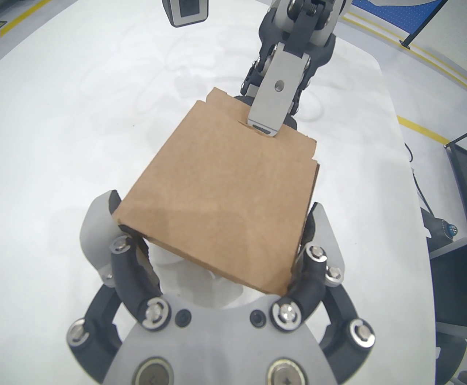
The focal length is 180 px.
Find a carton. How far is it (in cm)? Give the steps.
Position in the image: (222, 205)
Edges: (158, 151), (303, 228)
Size in pixels = sqrt((303 - 158)^2 + (228 - 151)^2) = 164 px
True size: about 9.7 cm
Depth = focal length * true size / size in pixels = 180 * 9.7 / 164 = 10.6 cm
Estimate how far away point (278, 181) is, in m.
0.111
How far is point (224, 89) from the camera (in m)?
0.226
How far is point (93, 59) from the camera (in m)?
0.203
